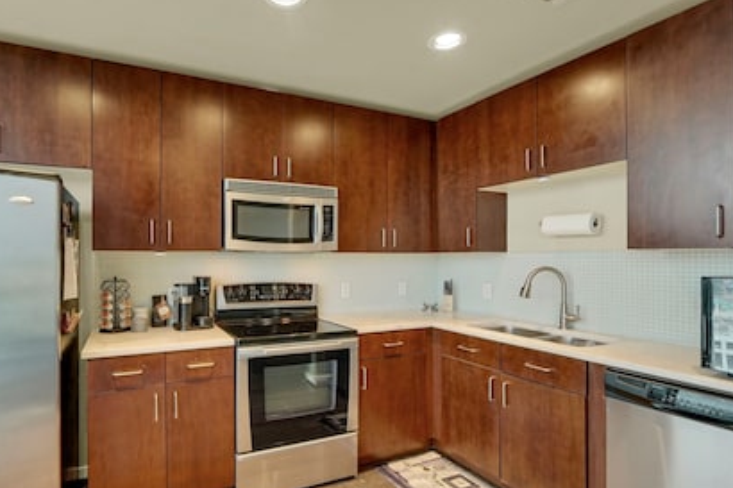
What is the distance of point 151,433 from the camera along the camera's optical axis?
1941 millimetres

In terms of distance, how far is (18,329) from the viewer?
57.9 inches

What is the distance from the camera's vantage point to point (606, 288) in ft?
8.90

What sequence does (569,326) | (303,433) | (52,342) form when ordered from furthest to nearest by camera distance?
(569,326)
(303,433)
(52,342)

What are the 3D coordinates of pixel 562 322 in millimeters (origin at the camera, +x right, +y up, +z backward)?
(1215, -514, -2832)

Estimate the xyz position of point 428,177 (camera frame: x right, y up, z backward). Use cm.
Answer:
(44, 53, -339)

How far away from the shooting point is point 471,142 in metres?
3.09

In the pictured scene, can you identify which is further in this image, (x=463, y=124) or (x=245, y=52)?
(x=463, y=124)

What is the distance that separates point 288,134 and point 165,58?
87 centimetres

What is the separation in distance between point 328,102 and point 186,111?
994mm

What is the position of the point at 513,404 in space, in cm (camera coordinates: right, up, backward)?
(79, -91, -241)

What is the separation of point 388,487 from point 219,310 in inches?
61.0

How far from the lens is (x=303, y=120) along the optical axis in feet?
9.15

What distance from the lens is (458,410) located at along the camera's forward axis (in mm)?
2751

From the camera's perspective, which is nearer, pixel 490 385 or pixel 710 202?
pixel 710 202

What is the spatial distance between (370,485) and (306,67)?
2.56 m

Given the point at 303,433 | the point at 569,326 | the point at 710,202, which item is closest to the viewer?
the point at 710,202

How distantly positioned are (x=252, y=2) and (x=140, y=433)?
84.2 inches

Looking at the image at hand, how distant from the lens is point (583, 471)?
2095mm

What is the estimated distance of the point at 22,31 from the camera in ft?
5.88

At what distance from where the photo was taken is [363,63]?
241cm

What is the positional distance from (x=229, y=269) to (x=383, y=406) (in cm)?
141

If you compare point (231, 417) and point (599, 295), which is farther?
point (599, 295)
